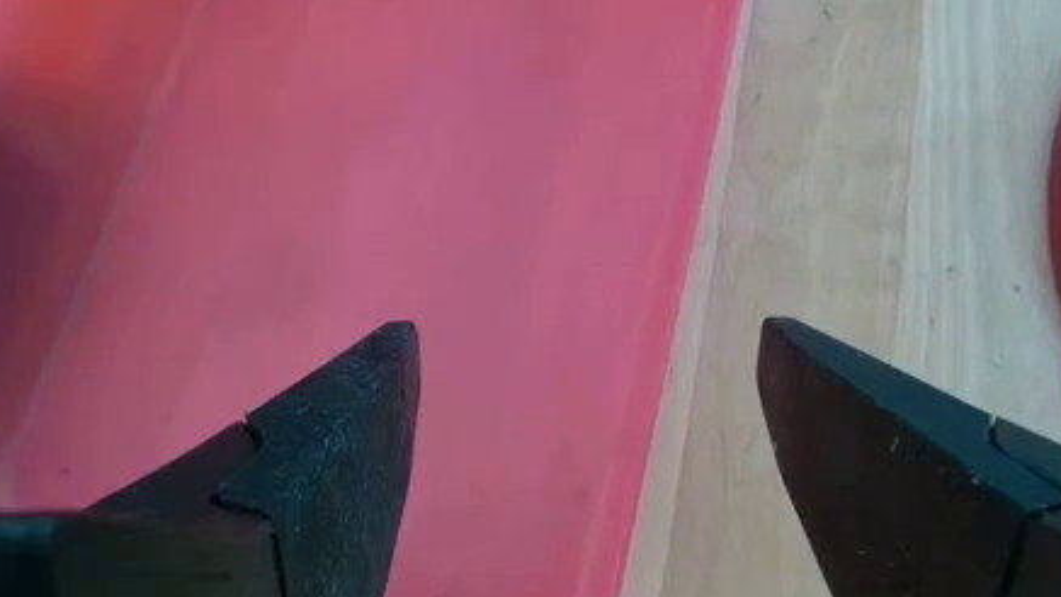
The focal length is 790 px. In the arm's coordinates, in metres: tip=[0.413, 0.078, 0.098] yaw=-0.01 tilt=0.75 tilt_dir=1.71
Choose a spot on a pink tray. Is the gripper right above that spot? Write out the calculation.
Pink tray: pixel (336, 129)
Where the gripper would land: (608, 432)
Error right in the image ≈ -0.079 m
Error up in the image ≈ 0.092 m
Image right, in the arm's axes = (cos(yaw), sin(yaw)) = (cos(-0.01), sin(-0.01)) = (1.000, -0.010)
Image up, in the arm's axes = (-sin(yaw), cos(yaw)) = (0.010, 1.000)
Move = error right × image right + error up × image up = -0.079 × (1.000, -0.010) + 0.092 × (0.010, 1.000) = (-0.078, 0.093) m
Target = tip + move = (0.413, 0.078) + (-0.078, 0.093) = (0.335, 0.171) m
Length of the move = √((-0.078)² + 0.093²) = 0.121 m
Lined up (within 0.02 m)? 0.121 ≥ 0.02, so no
